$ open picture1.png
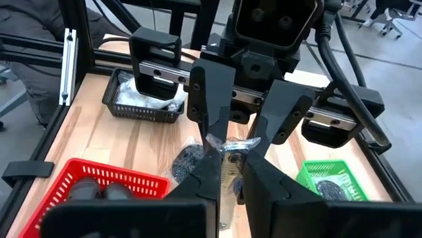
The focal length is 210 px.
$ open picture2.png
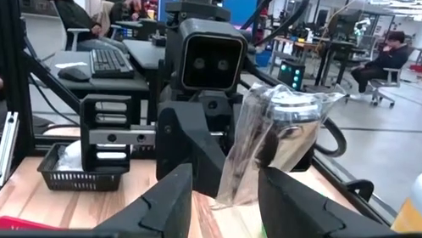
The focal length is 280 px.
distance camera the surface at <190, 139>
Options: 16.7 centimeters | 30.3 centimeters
16.7 centimeters
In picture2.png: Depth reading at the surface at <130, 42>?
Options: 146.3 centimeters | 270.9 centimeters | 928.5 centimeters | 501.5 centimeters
146.3 centimeters
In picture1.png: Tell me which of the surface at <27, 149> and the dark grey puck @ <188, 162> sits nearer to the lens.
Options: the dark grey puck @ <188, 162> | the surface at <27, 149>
the dark grey puck @ <188, 162>
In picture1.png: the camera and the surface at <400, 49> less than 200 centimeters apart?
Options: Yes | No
No
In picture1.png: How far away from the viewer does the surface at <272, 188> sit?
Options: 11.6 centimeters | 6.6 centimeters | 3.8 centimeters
6.6 centimeters
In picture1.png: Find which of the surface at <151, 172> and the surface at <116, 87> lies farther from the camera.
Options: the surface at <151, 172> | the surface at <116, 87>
the surface at <116, 87>
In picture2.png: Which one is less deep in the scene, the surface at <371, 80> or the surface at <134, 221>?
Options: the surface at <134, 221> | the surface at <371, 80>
the surface at <134, 221>
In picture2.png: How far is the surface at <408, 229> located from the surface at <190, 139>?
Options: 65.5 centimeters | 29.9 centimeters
29.9 centimeters
